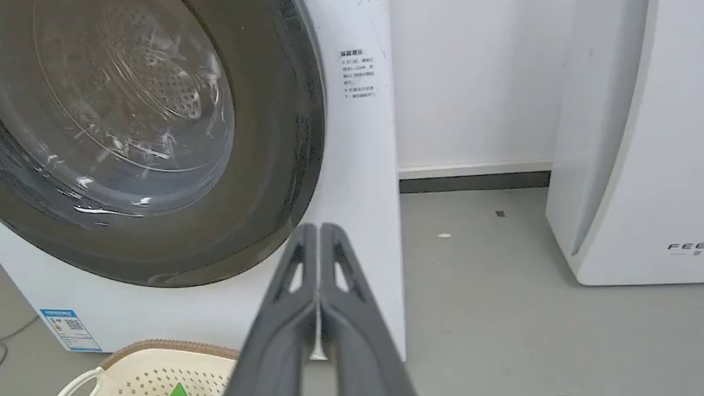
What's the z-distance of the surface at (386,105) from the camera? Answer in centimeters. Approximately 42.1 centimeters
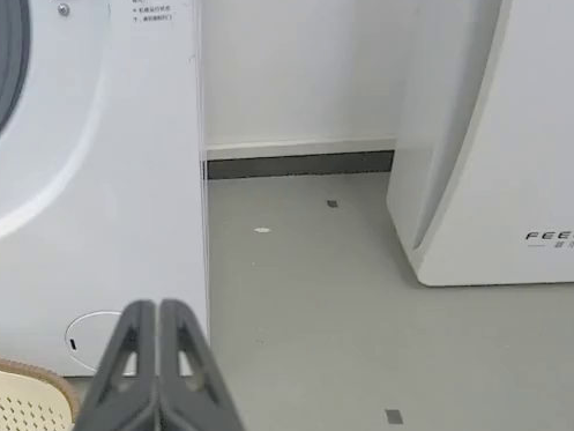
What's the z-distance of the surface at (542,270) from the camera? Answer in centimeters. Approximately 86.0 centimeters
